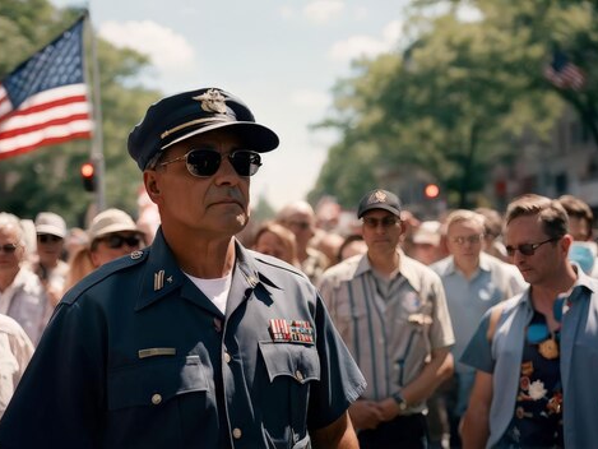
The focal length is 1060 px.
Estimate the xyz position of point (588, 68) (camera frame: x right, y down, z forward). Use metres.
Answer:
(9.17, -4.95, 33.60)

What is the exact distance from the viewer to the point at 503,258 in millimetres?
10837

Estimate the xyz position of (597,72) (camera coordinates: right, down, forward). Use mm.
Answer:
(9604, -4904, 34131)

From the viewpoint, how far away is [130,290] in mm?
2906

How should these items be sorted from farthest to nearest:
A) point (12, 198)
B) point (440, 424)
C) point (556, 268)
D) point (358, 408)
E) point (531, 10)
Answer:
1. point (12, 198)
2. point (531, 10)
3. point (440, 424)
4. point (358, 408)
5. point (556, 268)

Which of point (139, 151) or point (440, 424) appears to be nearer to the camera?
point (139, 151)

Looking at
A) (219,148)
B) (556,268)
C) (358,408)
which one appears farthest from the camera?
(358,408)

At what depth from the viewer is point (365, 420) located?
6.42m

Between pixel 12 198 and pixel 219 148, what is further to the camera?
pixel 12 198

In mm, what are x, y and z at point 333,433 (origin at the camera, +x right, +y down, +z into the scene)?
(103, 623, 3166)

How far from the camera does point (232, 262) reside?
309cm

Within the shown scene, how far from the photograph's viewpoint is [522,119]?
46.4 meters

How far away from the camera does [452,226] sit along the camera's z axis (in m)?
8.85

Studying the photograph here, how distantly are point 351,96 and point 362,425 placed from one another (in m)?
59.4

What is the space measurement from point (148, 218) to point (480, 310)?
273 inches

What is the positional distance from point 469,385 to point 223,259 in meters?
5.99

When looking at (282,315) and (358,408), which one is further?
(358,408)

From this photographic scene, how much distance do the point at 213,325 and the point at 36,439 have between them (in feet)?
1.80

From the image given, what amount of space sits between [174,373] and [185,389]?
5cm

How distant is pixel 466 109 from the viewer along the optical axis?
4650 cm

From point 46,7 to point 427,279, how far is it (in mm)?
32348

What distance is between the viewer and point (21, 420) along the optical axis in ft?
9.08

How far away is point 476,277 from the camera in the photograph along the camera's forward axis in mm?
8813
